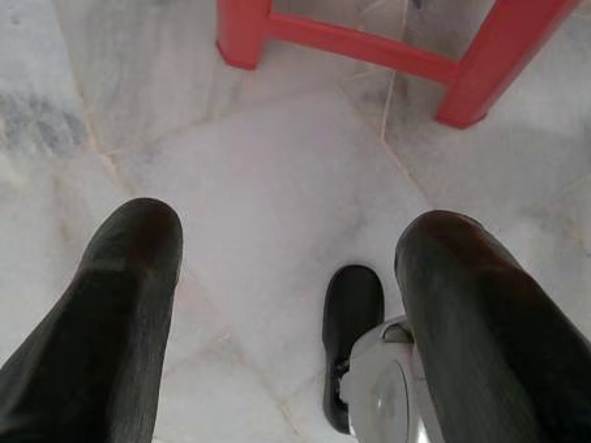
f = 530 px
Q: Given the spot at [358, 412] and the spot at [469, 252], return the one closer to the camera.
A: the spot at [469, 252]
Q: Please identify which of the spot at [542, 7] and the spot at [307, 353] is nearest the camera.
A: the spot at [542, 7]
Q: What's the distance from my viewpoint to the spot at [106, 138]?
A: about 66.0 centimetres
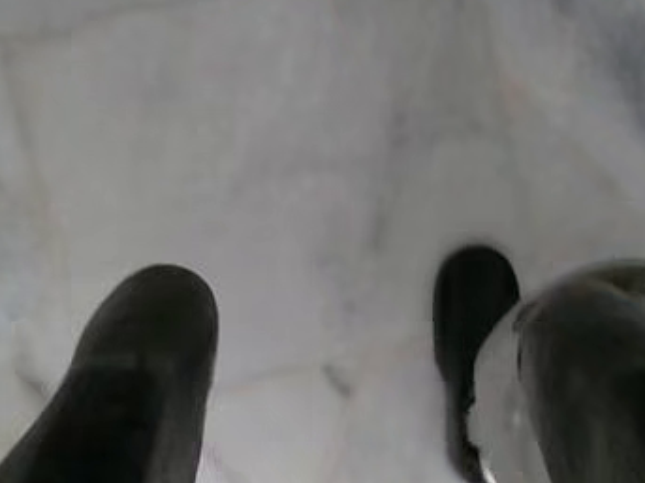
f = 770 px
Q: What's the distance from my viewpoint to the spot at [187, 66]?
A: about 62.4 centimetres
